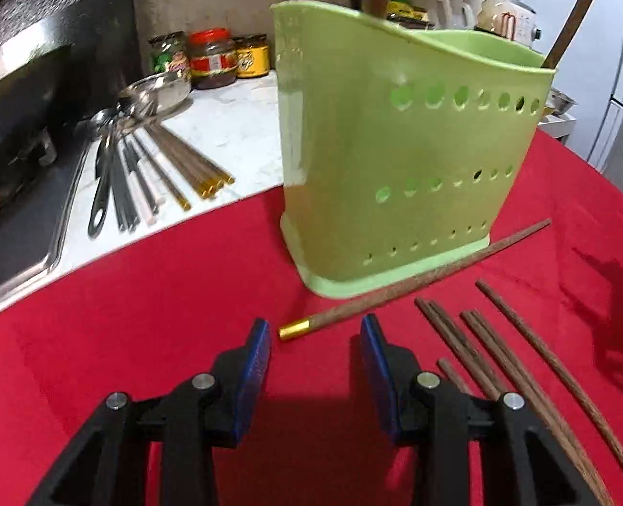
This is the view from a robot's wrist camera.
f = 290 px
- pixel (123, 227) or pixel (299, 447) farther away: pixel (123, 227)
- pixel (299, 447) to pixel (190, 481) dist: 73 millimeters
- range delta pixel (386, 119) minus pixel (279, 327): -56 millimeters
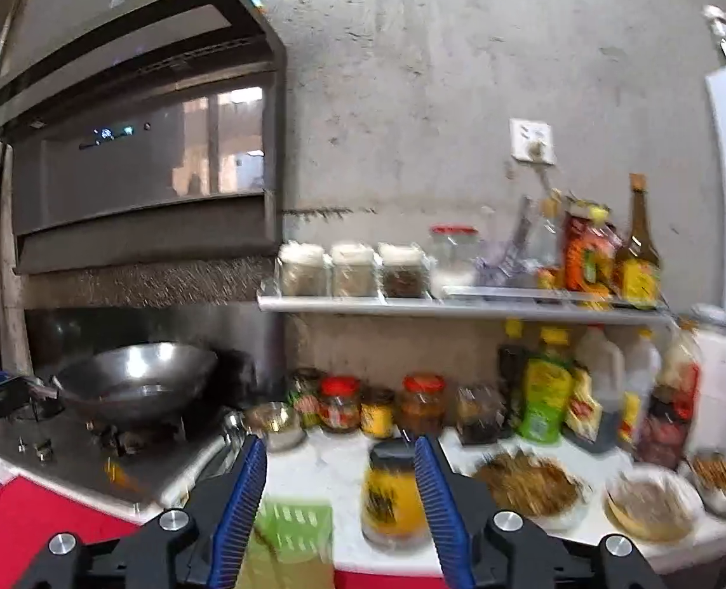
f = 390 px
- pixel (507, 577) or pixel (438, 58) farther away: pixel (438, 58)
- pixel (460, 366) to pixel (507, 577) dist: 749 millimeters
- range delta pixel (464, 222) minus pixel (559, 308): 127 millimeters
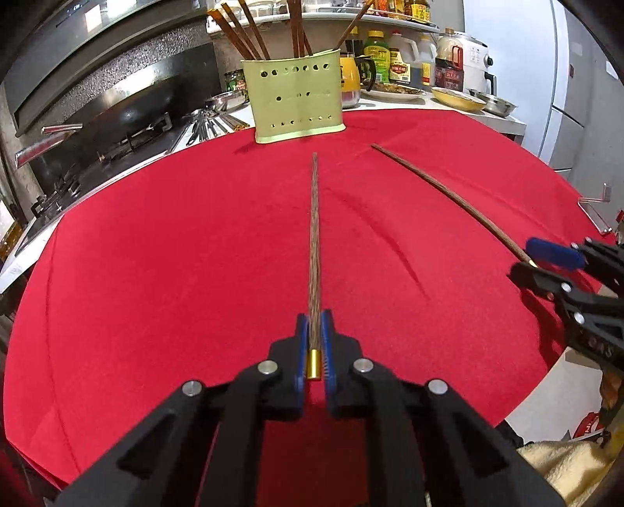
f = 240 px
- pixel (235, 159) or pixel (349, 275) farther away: pixel (235, 159)
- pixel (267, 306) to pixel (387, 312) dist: 72 millimeters
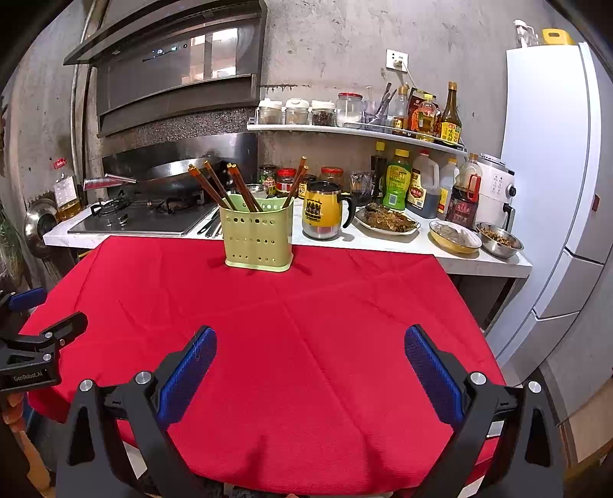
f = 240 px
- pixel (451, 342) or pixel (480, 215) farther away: pixel (480, 215)
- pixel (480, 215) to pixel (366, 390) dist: 772 millimeters
